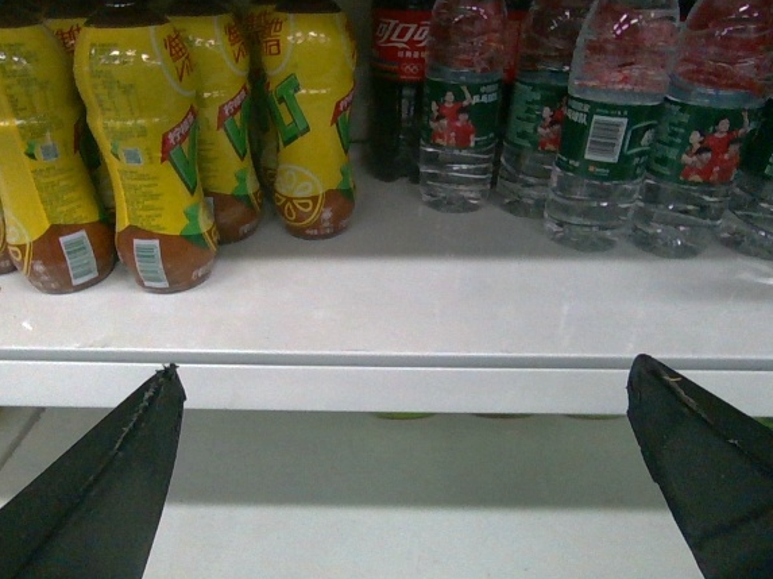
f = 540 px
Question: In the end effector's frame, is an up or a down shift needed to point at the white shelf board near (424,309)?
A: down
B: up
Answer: A: down

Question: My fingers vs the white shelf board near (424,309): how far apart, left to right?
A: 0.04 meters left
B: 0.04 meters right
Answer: B: 0.04 meters right

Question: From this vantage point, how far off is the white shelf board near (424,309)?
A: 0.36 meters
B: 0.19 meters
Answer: A: 0.36 meters

